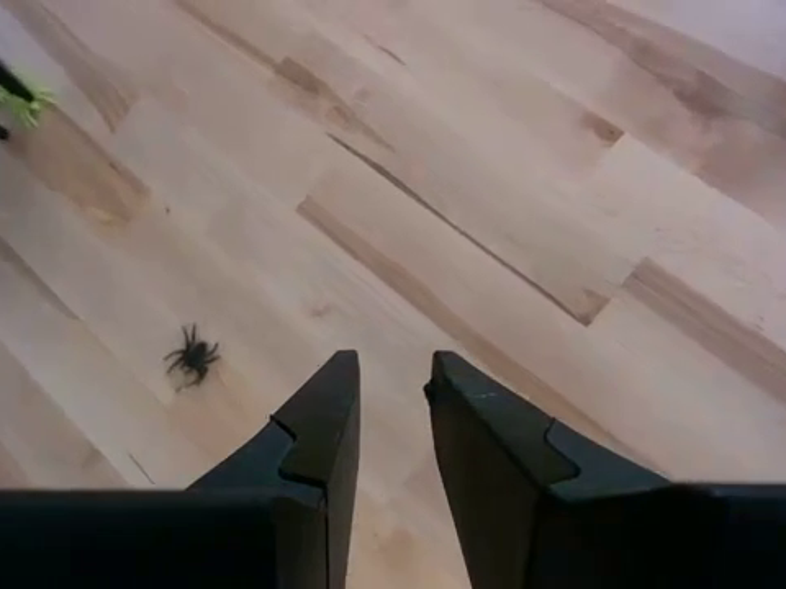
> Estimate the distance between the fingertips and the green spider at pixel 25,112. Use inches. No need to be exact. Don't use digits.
Fourteen inches
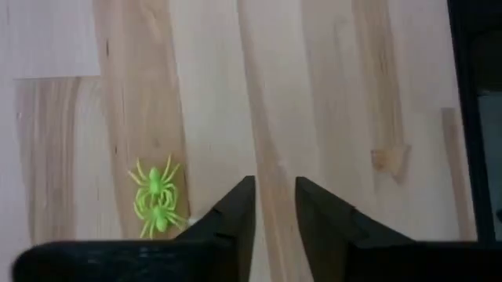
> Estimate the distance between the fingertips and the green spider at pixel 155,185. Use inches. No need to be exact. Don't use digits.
Three inches
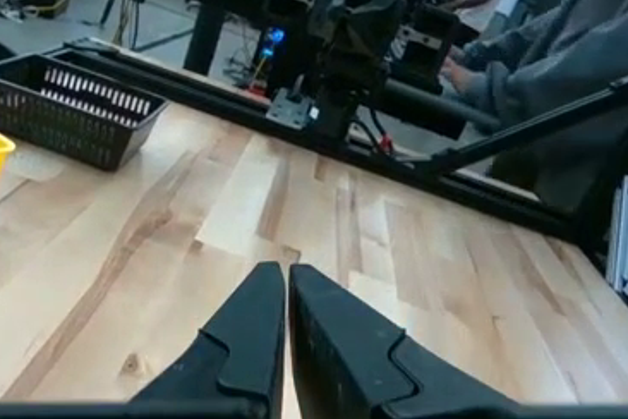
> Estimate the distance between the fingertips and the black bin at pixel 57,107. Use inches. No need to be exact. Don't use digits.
Sixteen inches
